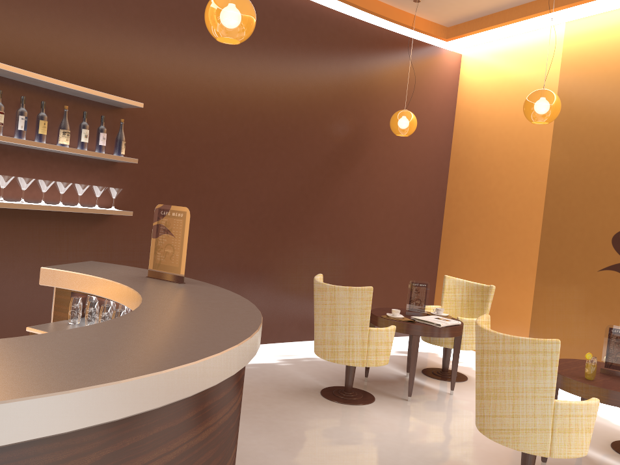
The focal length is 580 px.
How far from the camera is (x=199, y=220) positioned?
5478 mm

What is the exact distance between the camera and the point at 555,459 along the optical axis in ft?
13.4

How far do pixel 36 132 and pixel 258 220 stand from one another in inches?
96.6

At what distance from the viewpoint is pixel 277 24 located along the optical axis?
5884mm

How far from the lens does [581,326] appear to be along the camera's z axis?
5.75 metres

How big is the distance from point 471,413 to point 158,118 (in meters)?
3.70

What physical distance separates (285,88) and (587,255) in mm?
3508

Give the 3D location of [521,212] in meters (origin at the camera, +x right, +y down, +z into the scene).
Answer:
(2.38, -0.23, 6.47)

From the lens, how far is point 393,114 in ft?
20.6

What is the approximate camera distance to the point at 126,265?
16.2 feet

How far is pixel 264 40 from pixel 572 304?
4.12m

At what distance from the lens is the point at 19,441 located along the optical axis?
1.25 metres

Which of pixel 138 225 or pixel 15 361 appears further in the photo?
pixel 138 225

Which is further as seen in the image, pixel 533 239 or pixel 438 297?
pixel 438 297

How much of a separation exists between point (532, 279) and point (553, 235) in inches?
21.4

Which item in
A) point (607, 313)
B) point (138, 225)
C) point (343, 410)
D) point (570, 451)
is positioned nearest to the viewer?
point (570, 451)

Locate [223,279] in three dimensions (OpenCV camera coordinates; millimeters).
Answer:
(-860, 472, 5749)

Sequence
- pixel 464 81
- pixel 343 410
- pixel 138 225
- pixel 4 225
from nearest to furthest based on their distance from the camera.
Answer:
pixel 4 225
pixel 343 410
pixel 138 225
pixel 464 81

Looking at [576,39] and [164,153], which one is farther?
[576,39]

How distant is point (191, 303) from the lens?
8.45 feet

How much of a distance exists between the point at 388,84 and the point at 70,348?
19.2ft

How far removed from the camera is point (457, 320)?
17.9 feet

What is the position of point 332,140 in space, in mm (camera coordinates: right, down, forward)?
(257, -1034, 6487)
